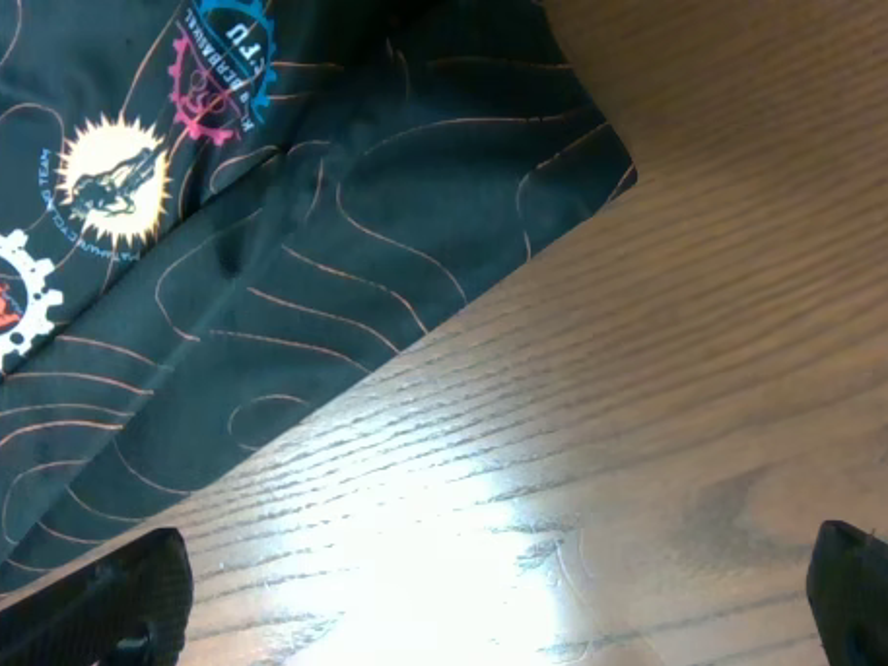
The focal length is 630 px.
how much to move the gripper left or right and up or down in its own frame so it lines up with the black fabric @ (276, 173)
left: 6.9 centimetres, up: 3.9 centimetres
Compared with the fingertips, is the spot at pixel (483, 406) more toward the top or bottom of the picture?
top
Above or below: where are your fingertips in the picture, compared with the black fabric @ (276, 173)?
below
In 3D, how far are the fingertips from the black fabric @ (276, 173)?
15.1 centimetres
